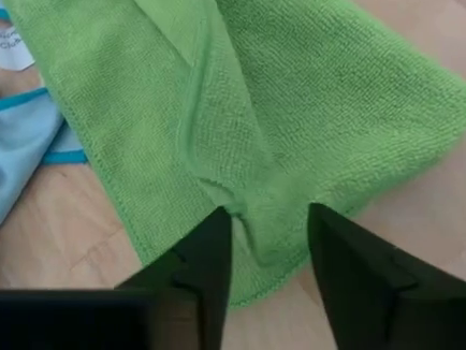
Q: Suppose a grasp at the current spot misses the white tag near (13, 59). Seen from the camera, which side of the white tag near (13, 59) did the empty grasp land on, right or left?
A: Right
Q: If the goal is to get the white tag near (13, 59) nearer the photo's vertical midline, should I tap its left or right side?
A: Left
